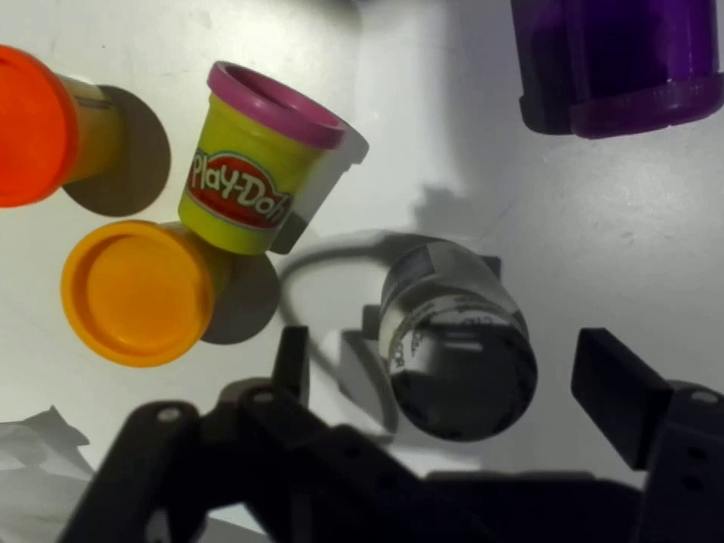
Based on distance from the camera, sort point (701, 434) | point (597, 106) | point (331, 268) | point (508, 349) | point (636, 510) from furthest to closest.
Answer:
point (331, 268), point (597, 106), point (508, 349), point (701, 434), point (636, 510)

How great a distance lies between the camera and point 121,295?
0.613ft

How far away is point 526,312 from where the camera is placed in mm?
231

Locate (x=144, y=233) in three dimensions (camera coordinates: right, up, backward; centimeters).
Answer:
(-7.1, 1.2, -17.7)

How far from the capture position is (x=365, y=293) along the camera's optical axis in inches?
9.19

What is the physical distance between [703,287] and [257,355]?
0.185 meters

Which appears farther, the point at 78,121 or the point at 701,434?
the point at 78,121

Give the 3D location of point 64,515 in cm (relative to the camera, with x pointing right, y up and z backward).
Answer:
(-13.4, -11.0, -24.4)

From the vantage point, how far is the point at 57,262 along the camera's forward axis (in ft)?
0.782

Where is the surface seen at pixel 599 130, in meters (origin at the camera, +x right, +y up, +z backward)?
(0.074, 0.044, -0.175)

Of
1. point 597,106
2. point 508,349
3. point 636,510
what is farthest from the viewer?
point 597,106

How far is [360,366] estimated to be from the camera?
24.1 cm

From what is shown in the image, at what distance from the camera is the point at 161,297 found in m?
0.185

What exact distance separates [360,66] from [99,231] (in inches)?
4.42

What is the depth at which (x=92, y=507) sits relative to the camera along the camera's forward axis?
8.5 cm

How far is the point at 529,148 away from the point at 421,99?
0.045 meters

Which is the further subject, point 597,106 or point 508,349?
point 597,106

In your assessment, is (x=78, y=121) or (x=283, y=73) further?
(x=283, y=73)

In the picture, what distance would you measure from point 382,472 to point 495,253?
0.499 ft

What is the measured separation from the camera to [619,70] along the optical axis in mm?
171

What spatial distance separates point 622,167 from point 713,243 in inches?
1.86

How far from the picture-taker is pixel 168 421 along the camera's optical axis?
0.105 meters

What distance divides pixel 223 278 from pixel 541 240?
0.126 metres
